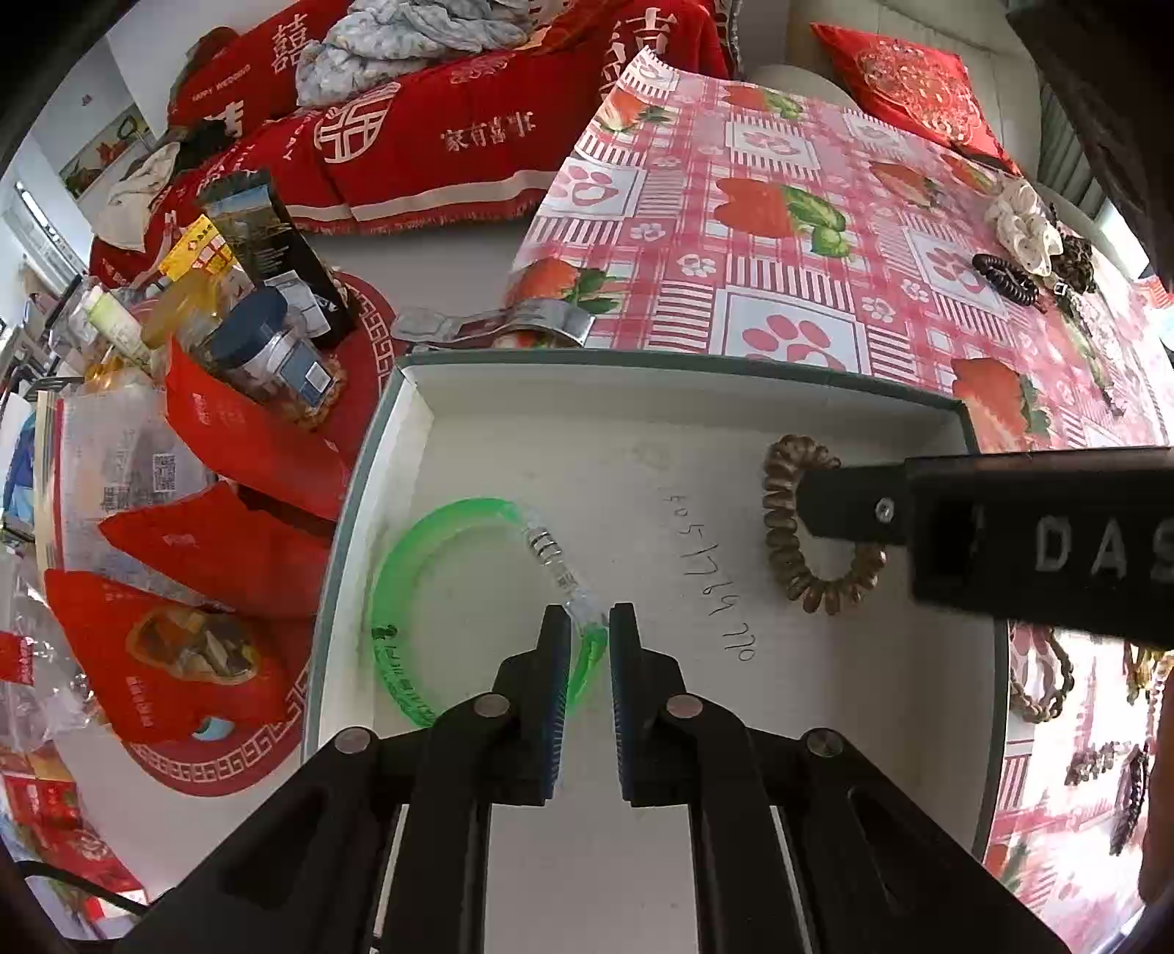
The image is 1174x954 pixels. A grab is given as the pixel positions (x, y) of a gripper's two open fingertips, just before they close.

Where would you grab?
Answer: [[527, 355], [561, 290]]

